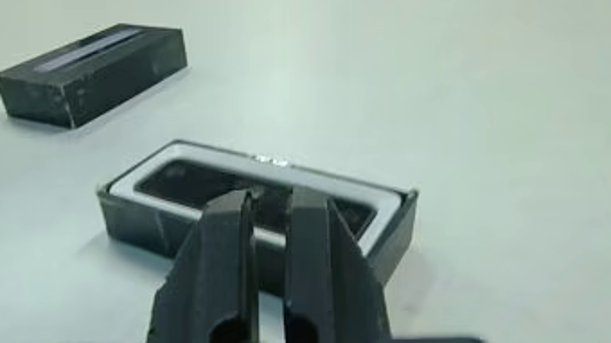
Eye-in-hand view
> wondering how long the lid is
12.3 cm
> What's the camera's distance to the lid?
29.9 cm
